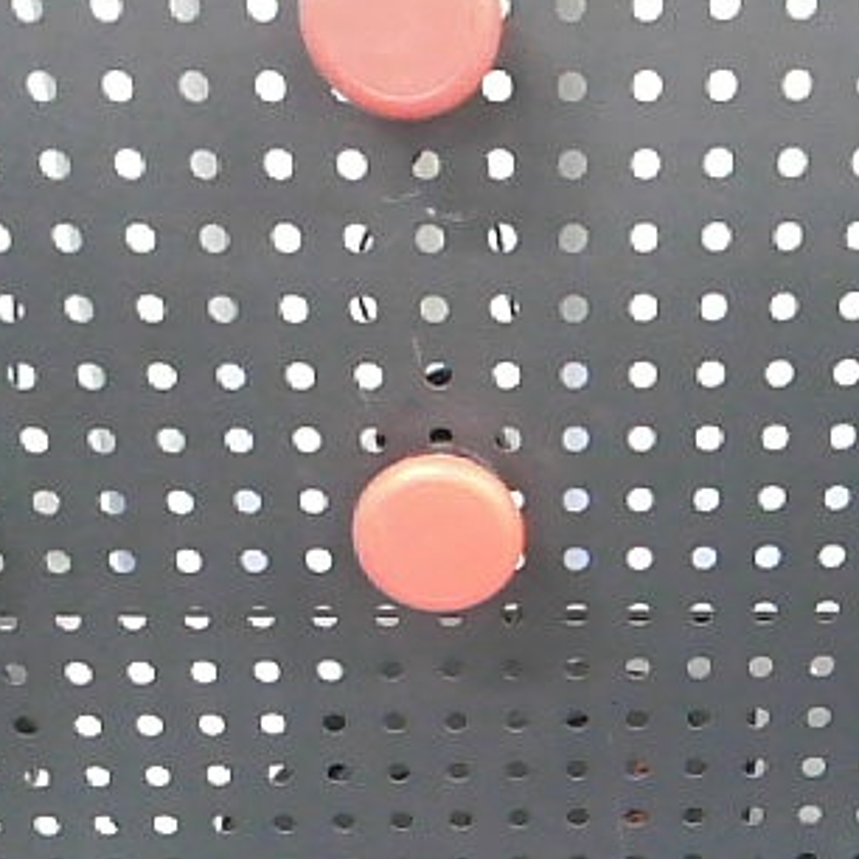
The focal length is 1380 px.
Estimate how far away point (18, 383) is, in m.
0.320
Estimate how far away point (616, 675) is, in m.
0.355
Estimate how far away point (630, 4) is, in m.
0.284
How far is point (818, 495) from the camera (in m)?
0.330
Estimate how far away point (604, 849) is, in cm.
37.9
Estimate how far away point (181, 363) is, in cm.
31.6
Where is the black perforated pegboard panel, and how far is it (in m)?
(414, 590), 0.317 m
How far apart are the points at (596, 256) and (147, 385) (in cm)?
10.8
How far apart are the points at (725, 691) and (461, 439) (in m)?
0.095
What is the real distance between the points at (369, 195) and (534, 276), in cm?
4.0
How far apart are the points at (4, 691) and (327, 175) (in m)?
0.160
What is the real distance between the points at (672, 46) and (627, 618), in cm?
13.4
